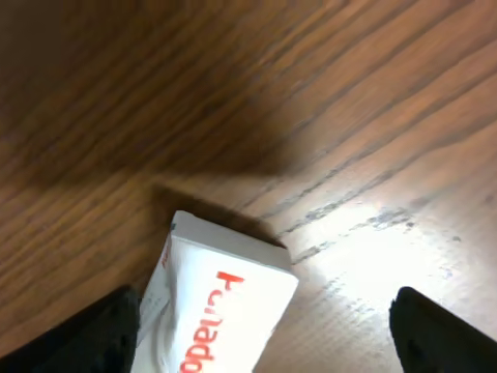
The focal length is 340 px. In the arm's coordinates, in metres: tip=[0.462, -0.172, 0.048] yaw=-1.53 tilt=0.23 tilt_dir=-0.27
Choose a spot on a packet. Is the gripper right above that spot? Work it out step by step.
Packet: at (222, 286)
Where the gripper would land: (254, 256)
Offset right in the image ≈ -0.012 m
Offset up in the image ≈ -0.012 m
Image right, in the arm's axes = (cos(yaw), sin(yaw)) = (cos(-1.53), sin(-1.53)) = (0.041, -0.999)
Image up, in the arm's axes = (-sin(yaw), cos(yaw)) = (0.999, 0.041)
Move = offset right × image right + offset up × image up = -0.012 × (0.041, -0.999) + (-0.012) × (0.999, 0.041) = (-0.012, 0.011) m
Goal = tip + move = (0.462, -0.172) + (-0.012, 0.011) = (0.450, -0.161) m
Distance to move = √((-0.012)² + 0.011²) = 0.016 m
Lined up (within 0.02 m)? 0.016 < 0.02, so yes
